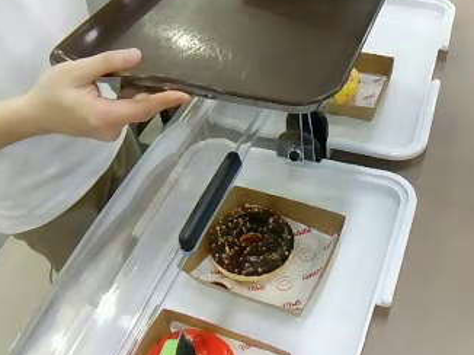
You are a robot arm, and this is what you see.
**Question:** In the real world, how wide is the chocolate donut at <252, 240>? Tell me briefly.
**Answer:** Maybe 9.2 cm.

